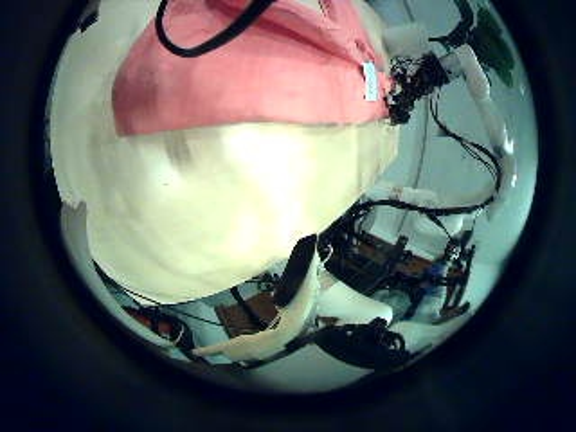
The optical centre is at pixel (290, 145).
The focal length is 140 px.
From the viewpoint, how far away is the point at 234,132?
0.522 feet

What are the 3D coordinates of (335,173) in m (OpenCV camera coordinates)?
(0.105, 0.064, 0.303)

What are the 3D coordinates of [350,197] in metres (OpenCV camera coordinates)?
(0.181, 0.155, 0.377)

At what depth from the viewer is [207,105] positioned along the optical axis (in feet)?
0.377

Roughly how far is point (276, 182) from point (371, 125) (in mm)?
356

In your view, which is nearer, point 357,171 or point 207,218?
point 207,218

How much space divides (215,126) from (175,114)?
5.2 cm

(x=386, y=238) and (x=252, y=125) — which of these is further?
(x=386, y=238)

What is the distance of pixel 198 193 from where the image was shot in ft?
0.462

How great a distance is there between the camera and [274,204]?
0.696ft

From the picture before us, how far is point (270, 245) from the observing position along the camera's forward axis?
0.732 ft

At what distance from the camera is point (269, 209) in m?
0.208

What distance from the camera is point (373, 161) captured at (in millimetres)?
445

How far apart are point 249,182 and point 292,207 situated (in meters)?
0.105

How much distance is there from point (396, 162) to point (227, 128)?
55.98 inches

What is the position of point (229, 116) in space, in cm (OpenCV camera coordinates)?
(-6.3, -3.1, 13.2)

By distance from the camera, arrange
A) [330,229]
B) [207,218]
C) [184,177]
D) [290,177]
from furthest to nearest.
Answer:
[330,229]
[290,177]
[207,218]
[184,177]

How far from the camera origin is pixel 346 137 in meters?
0.306

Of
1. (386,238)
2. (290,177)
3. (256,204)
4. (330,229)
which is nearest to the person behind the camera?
(256,204)

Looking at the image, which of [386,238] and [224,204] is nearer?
[224,204]

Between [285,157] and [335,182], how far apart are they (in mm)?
168

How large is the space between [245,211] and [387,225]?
73.41 inches

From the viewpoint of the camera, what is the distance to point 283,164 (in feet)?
0.691
